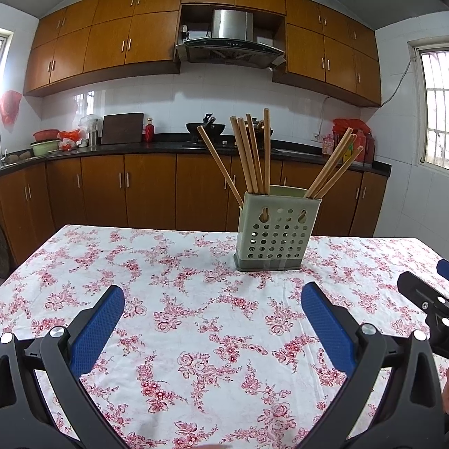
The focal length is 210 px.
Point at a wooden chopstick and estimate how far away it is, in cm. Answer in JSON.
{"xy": [347, 164], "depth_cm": 27.9}
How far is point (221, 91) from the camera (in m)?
1.710
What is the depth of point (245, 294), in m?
0.314
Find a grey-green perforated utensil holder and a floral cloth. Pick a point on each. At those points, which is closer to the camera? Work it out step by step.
Grey-green perforated utensil holder: pixel (272, 245), depth ≈ 35.7 cm
Floral cloth: pixel (212, 353), depth ≈ 21.5 cm
Comparison: 21.5 < 35.7
Closer: floral cloth
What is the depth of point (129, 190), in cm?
147.0
